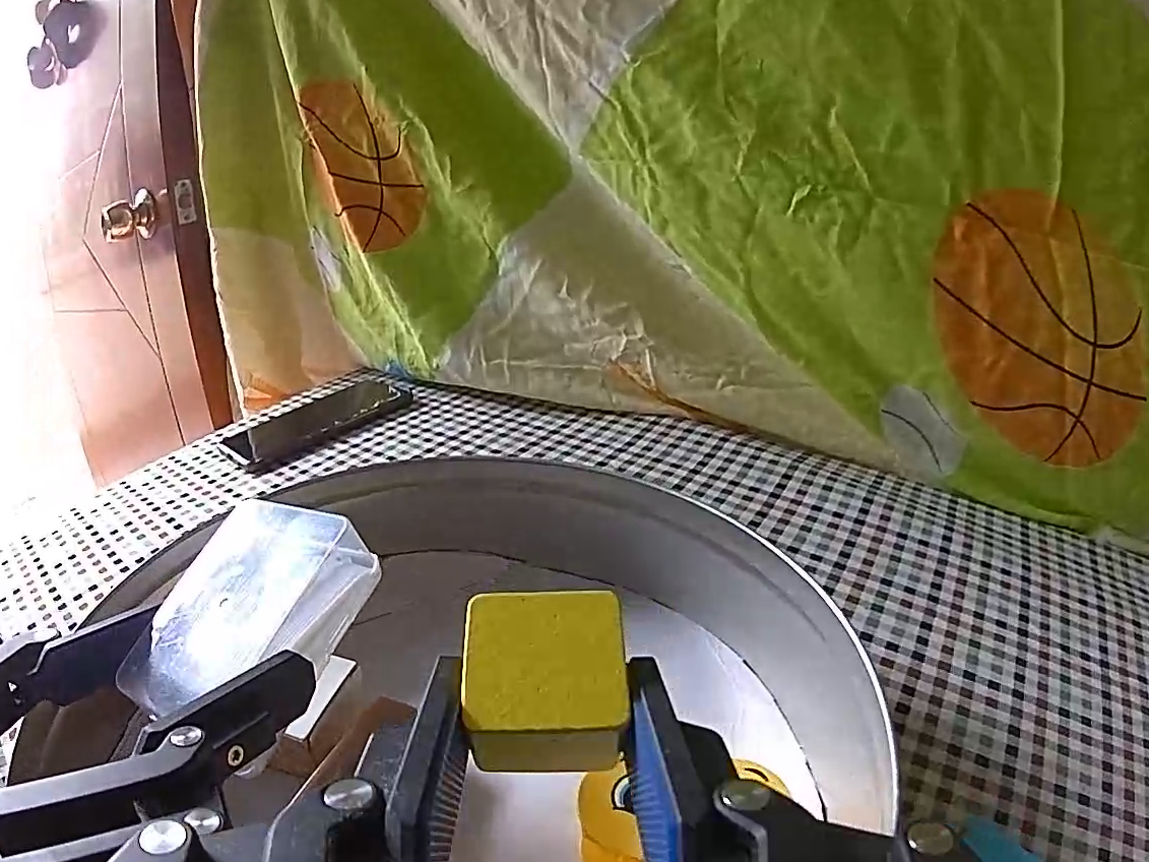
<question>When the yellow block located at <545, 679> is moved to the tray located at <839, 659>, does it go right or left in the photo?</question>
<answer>Right</answer>
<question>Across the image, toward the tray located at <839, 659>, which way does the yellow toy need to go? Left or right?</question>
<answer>Right</answer>
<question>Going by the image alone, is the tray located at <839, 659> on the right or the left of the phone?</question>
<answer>Right</answer>
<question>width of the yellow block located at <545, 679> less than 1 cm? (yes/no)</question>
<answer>No</answer>
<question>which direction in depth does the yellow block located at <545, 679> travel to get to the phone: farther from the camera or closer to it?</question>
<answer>Farther</answer>
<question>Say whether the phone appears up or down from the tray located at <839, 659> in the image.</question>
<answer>Up</answer>
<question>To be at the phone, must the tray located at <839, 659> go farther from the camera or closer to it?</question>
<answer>Farther</answer>
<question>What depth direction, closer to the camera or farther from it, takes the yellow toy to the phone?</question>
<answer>Farther</answer>
